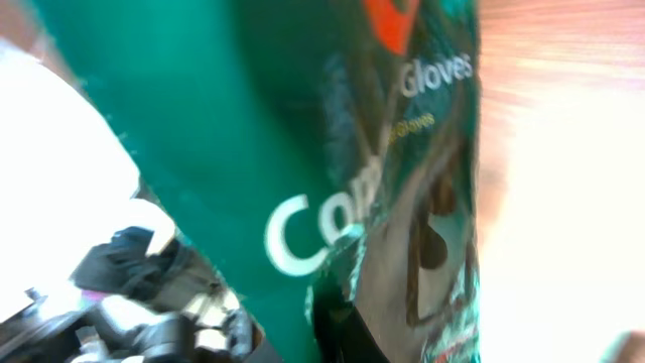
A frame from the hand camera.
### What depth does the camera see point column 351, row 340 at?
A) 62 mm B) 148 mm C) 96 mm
A

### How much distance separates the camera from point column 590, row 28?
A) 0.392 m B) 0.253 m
A

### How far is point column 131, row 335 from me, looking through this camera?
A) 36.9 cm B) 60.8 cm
A

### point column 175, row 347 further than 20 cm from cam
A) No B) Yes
B

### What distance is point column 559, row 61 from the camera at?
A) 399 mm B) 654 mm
A

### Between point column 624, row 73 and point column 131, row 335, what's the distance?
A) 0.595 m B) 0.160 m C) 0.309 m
A

